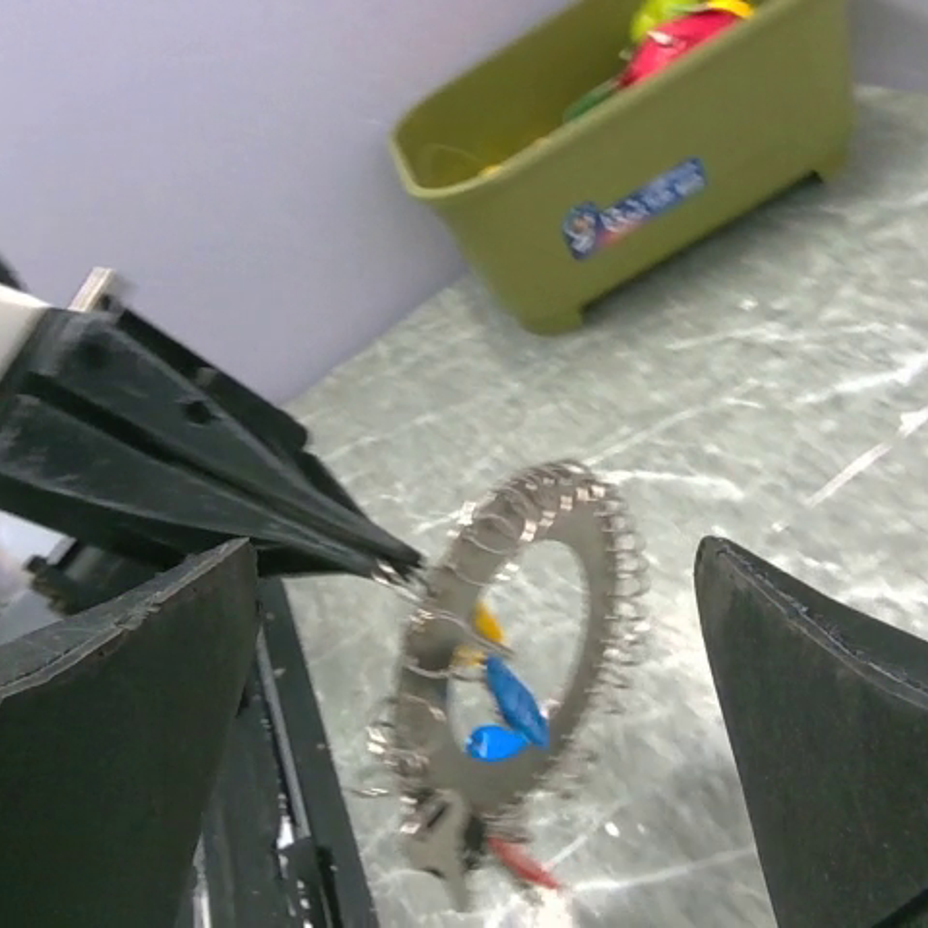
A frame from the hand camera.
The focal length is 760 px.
[request] Along the gripper's pointing direction, would the blue key located at (511, 695) lie beyond a 0.92cm advance?
[reply] Yes
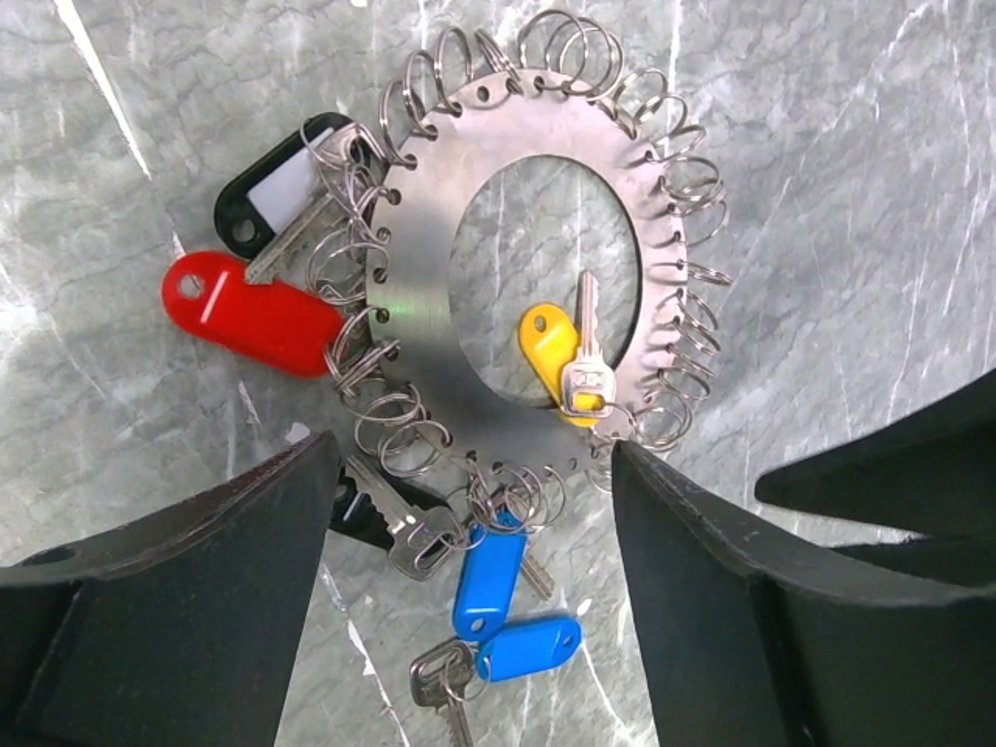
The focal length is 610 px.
[request] Along the gripper's pointing direction, would the yellow key located at (548, 335) lie beyond a 3.7cm advance?
[reply] Yes
